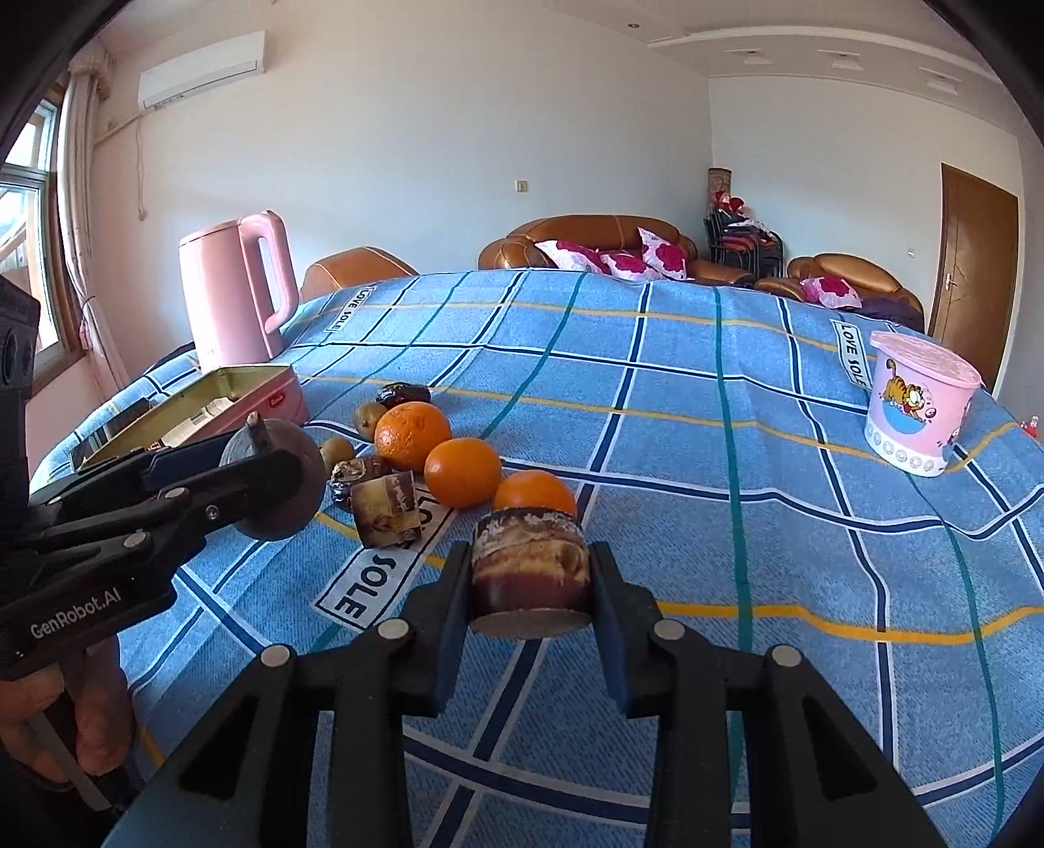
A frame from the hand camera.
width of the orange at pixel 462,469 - 1.5 inches
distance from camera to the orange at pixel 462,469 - 7.6 inches
